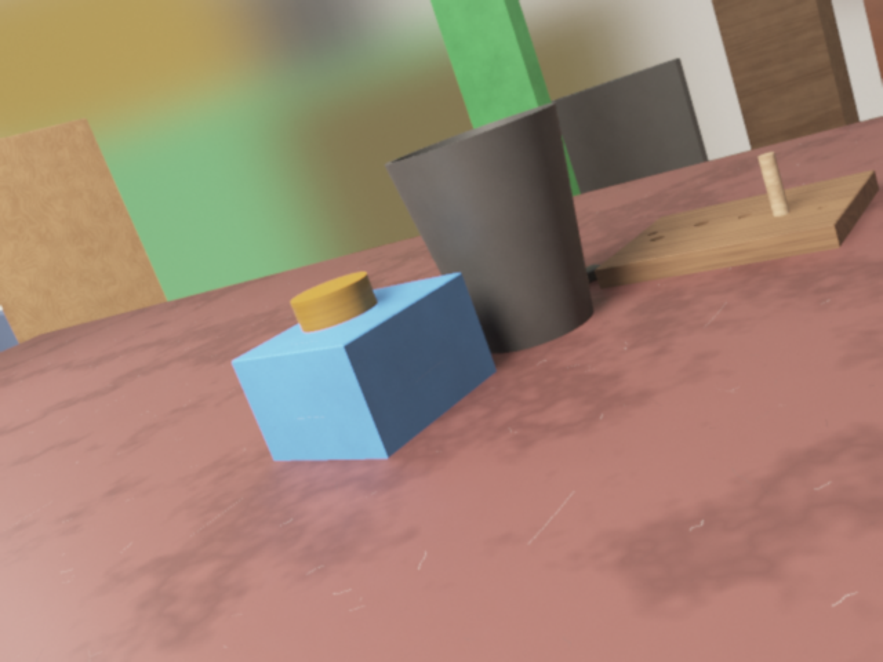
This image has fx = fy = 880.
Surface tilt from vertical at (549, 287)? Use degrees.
7°
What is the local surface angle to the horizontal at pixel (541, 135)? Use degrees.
83°
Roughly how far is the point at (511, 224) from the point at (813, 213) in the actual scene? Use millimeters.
152mm
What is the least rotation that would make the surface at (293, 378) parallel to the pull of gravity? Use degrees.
0°
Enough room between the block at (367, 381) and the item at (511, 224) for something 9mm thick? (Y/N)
Y
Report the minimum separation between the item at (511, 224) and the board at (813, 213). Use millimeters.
21mm
